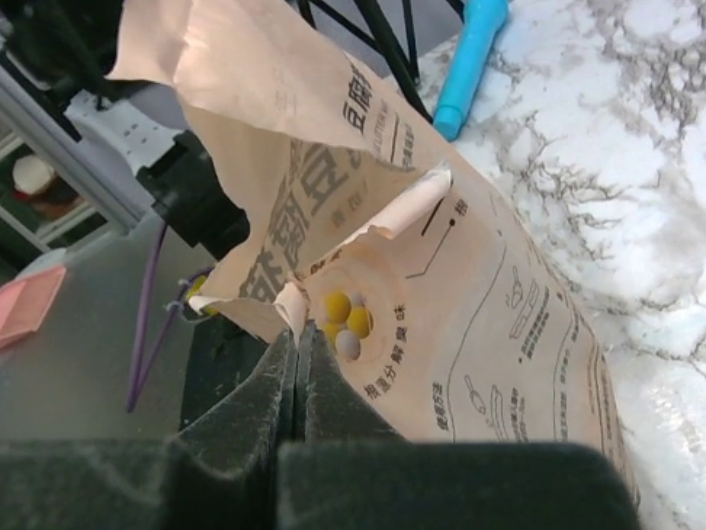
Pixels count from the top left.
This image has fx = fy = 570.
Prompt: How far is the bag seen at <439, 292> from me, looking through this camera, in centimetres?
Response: roughly 16.5 cm

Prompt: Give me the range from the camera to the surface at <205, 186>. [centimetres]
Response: roughly 49.1 cm

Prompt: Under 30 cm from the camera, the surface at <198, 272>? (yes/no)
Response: no

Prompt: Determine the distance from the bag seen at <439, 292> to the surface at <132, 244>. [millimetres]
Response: roughly 727 mm

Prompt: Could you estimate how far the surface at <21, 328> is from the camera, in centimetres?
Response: roughly 78.8 cm

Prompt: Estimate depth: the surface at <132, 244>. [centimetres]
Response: roughly 80.6 cm

